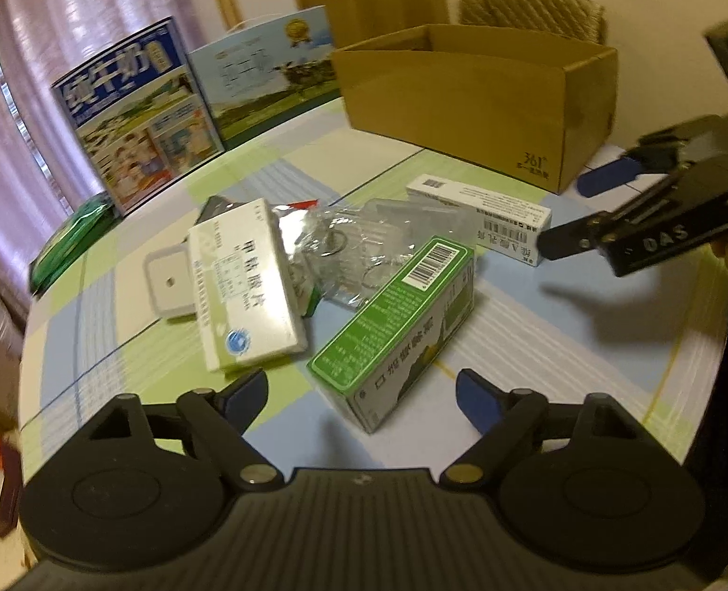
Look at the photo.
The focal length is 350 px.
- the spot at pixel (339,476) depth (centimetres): 6.1
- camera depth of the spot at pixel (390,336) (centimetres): 17.5
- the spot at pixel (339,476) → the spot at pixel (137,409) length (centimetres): 6.0
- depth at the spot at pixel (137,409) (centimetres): 7.8
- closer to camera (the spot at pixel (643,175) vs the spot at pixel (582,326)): spot at pixel (582,326)
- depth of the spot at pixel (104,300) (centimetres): 35.7
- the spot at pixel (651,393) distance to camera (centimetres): 16.4
